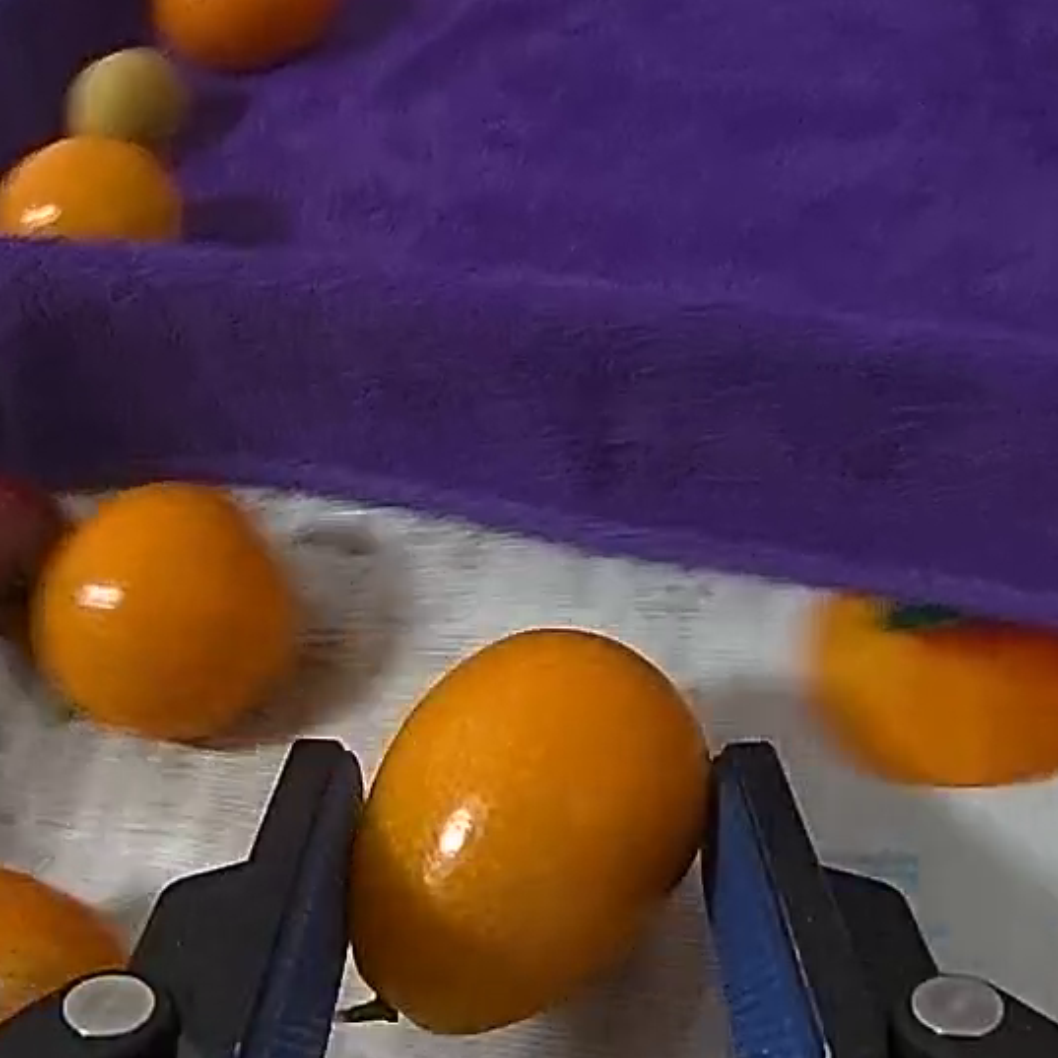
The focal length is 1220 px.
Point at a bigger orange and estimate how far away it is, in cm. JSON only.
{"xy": [534, 802], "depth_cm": 10.1}
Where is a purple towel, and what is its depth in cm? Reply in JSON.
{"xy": [700, 198], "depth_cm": 20.3}
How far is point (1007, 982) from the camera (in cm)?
11.7
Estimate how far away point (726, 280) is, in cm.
18.9
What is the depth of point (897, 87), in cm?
21.4
